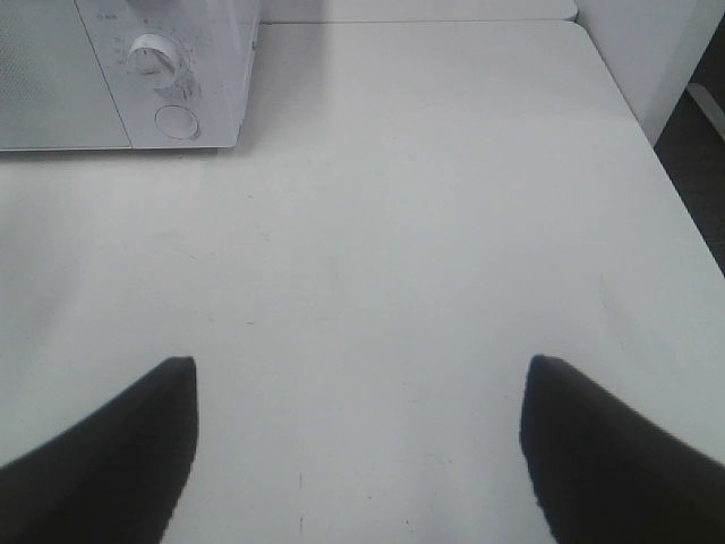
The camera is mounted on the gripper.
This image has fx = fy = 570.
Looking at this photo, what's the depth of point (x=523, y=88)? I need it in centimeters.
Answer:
60.2 centimeters
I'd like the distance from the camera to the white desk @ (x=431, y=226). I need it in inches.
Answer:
18.7 inches
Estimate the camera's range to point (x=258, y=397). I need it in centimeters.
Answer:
37.7 centimeters
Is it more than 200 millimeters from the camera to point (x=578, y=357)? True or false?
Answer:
True
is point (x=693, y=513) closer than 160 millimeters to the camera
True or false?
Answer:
True
